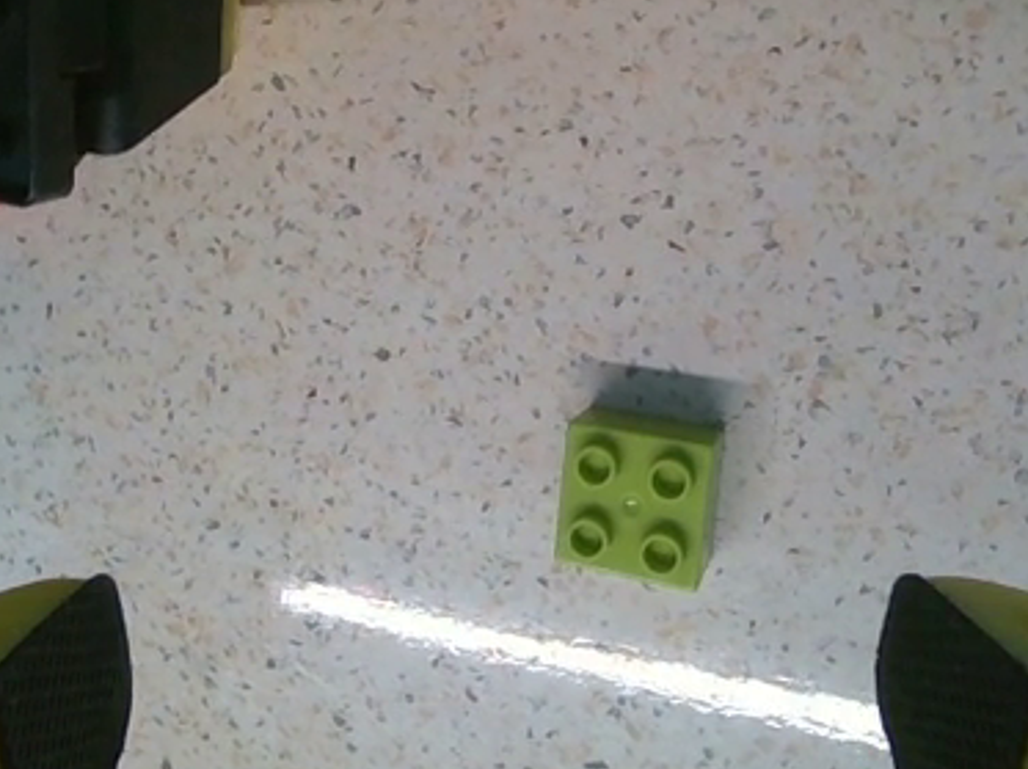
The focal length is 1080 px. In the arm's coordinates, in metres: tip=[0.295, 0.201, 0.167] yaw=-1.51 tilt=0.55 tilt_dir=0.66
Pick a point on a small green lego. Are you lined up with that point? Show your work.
Small green lego: pixel (638, 475)
Where the gripper would land: (731, 378)
Gap right in the image ≈ -0.017 m
Gap up in the image ≈ -0.019 m
Image right, in the arm's axes = (cos(yaw), sin(yaw)) = (cos(-1.51), sin(-1.51)) = (0.061, -0.998)
Image up, in the arm's axes = (-sin(yaw), cos(yaw)) = (0.998, 0.061)
Move = gap right * image right + gap up * image up = -0.017 * (0.061, -0.998) + (-0.019) * (0.998, 0.061) = (-0.020, 0.016) m
New position = tip + move = (0.295, 0.201) + (-0.020, 0.016) = (0.275, 0.217) m
Length of the move = sqrt((-0.020)^2 + 0.016^2) = 0.026 m
Lined up (within 0.02 m)? 0.026 >= 0.02, so no
